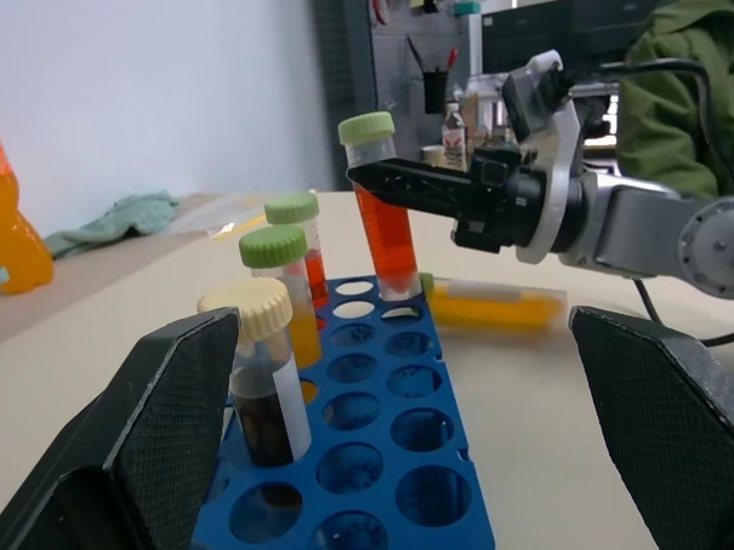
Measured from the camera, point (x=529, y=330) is 34 cm away.
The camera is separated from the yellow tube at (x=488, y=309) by 35 cm.
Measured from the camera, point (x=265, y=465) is 19 cm away.
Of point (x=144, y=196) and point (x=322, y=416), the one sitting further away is point (x=144, y=196).
